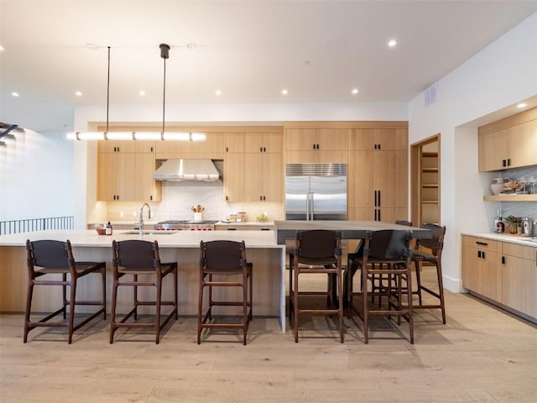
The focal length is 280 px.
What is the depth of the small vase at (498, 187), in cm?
370.9
